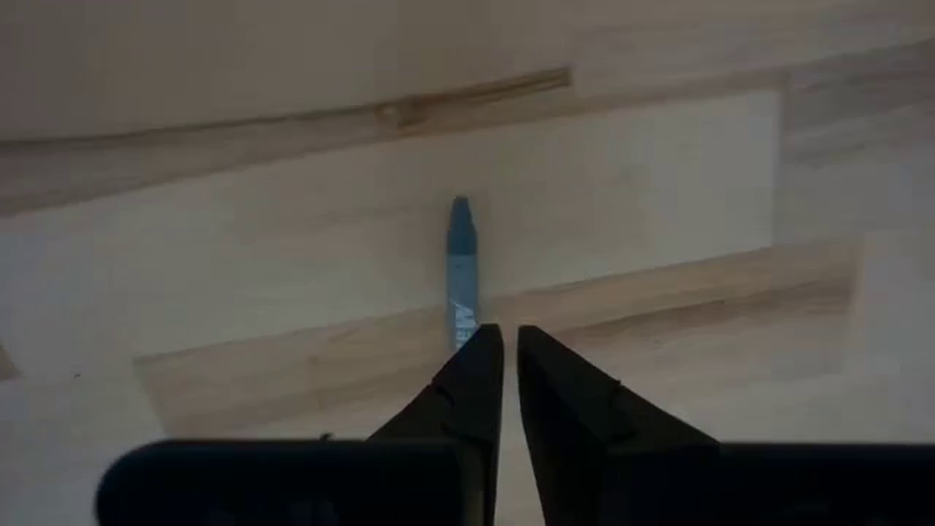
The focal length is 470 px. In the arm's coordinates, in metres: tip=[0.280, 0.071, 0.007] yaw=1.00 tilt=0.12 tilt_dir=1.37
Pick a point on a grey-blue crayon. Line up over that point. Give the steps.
Grey-blue crayon: pixel (462, 234)
Where the gripper would land: (499, 313)
Gap right in the picture ≈ -0.009 m
Gap up in the picture ≈ 0.024 m
Picture right, in the arm's axes = (cos(yaw), sin(yaw)) = (cos(1.00), sin(1.00)) = (0.540, 0.841)
Picture up, in the arm's axes = (-sin(yaw), cos(yaw)) = (-0.841, 0.540)
Move = gap right × picture right + gap up × picture up = -0.009 × (0.540, 0.841) + 0.024 × (-0.841, 0.540) = (-0.025, 0.005) m
Target = tip + move = (0.280, 0.071) + (-0.025, 0.005) = (0.255, 0.076) m
Distance to move = √((-0.025)² + 0.005²) = 0.025 m
Lined up before the move (within 0.02 m)? 0.025 ≥ 0.02, so no
